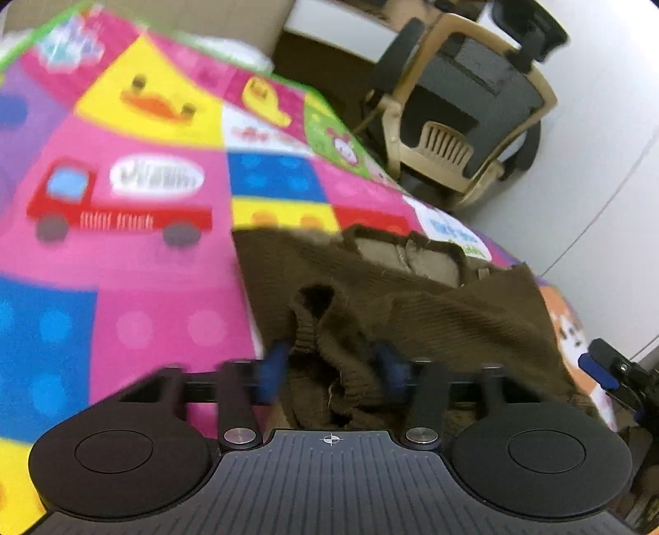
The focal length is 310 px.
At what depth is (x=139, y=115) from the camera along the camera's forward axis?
0.882 ft

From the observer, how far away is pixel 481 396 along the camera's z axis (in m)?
0.079

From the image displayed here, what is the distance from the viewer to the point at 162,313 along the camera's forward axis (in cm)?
15.6

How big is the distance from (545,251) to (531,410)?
3.109 feet

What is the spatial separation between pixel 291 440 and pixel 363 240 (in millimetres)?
211

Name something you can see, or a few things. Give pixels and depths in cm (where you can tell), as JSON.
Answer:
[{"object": "beige plastic chair", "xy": [445, 144], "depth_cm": 86.8}, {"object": "brown knitted sweater", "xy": [433, 305]}, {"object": "colourful play mat", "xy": [136, 264], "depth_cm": 16.7}, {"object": "white wall", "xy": [597, 185]}]

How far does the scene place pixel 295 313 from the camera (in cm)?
14.4

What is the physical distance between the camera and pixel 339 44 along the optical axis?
0.919 meters

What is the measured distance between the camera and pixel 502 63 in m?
0.609

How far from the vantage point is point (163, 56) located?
0.320 m

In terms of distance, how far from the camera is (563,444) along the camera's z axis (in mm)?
47

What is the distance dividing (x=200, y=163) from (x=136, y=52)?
23.1 cm

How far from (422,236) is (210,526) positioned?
299mm

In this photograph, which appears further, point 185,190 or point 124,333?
point 185,190

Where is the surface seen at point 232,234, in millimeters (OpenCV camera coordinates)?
(-59, -22, 179)

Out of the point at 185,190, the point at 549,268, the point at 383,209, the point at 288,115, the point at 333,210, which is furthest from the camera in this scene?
the point at 549,268

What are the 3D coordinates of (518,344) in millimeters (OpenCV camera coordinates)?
(128, 50, 183)

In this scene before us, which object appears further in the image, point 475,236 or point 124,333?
point 475,236
